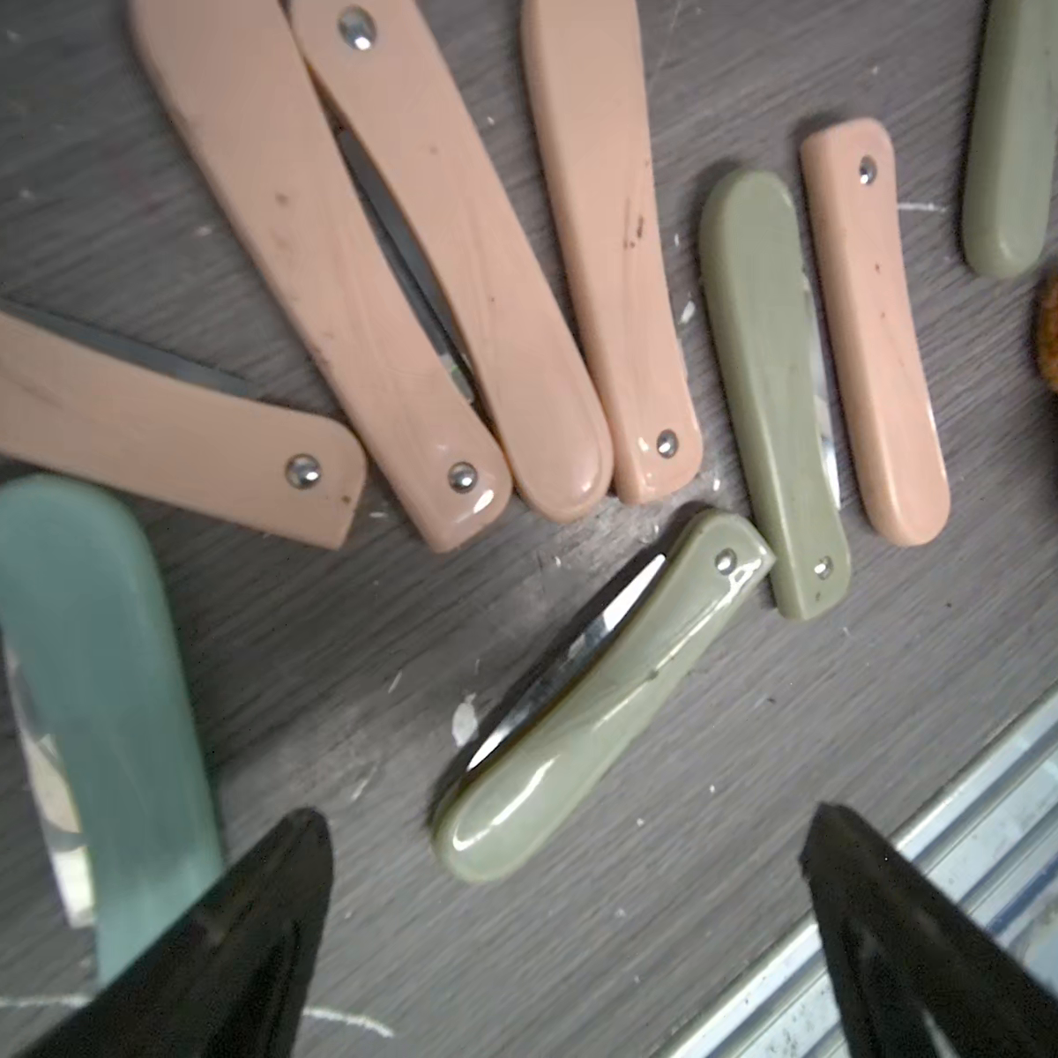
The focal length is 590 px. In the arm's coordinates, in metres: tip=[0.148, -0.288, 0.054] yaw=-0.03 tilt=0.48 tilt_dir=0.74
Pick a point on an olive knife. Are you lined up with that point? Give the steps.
Olive knife: pixel (603, 697)
Going straight down, the gripper lands at: (494, 727)
Error right in the image ≈ 0.024 m
Error up in the image ≈ 0.006 m
Image right, in the arm's axes = (cos(yaw), sin(yaw)) = (cos(-0.03), sin(-0.03)) = (1.000, -0.030)
Image up, in the arm's axes = (-sin(yaw), cos(yaw)) = (0.030, 1.000)
Move = error right × image right + error up × image up = 0.024 × (1.000, -0.030) + 0.006 × (0.030, 1.000) = (0.024, 0.005) m
New position = tip + move = (0.148, -0.288) + (0.024, 0.005) = (0.172, -0.283) m
Length of the move = √(0.024² + 0.005²) = 0.025 m
Lined up (within 0.02 m)? 0.025 ≥ 0.02, so no
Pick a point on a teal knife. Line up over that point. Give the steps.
Teal knife: pixel (90, 659)
Going straight down, the gripper lands at: (494, 727)
Error right in the image ≈ -0.070 m
Error up in the image ≈ 0.028 m
Image right, in the arm's axes = (cos(yaw), sin(yaw)) = (cos(-0.03), sin(-0.03)) = (1.000, -0.030)
Image up, in the arm's axes = (-sin(yaw), cos(yaw)) = (0.030, 1.000)
Move = error right × image right + error up × image up = -0.070 × (1.000, -0.030) + 0.028 × (0.030, 1.000) = (-0.069, 0.030) m
New position = tip + move = (0.148, -0.288) + (-0.069, 0.030) = (0.079, -0.258) m
Length of the move = √((-0.069)² + 0.030²) = 0.075 m
Lined up before the move (within 0.02 m)? 0.075 ≥ 0.02, so no
